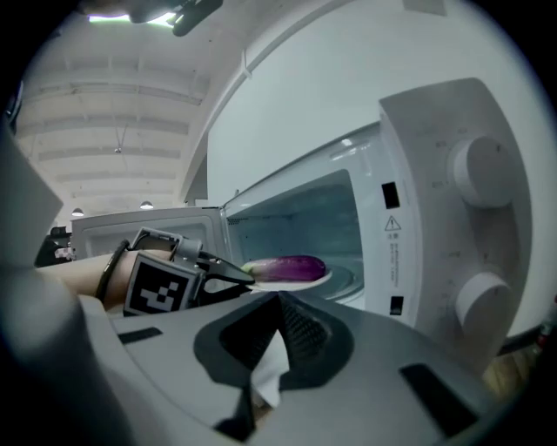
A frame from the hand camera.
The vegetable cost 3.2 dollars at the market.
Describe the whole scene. A wide-angle view shows an open white microwave with a purple eggplant on a plate at its opening. A dark gripper with a square marker reaches in from the left, and a grey gripper body fills the bottom of the view. Behind them are a pale wall and a high white ceiling with beams.
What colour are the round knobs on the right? White
Depth of the eggplant at (287,266) from the viewer? No need to be exact. Write numbers in words. twenty-one centimetres
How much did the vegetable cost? 3.2 dollars
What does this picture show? A gripper with a square black-and-white marker reaches toward a purple eggplant at the opening of a white microwave.
